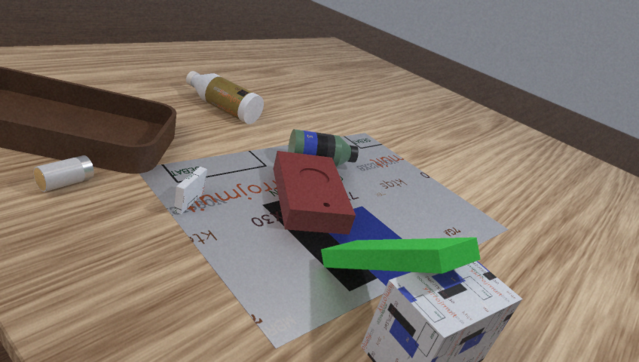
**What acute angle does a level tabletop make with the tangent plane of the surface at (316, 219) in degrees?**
90

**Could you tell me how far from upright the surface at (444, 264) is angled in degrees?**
39

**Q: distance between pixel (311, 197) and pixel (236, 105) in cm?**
30

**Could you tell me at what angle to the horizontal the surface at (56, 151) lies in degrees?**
90

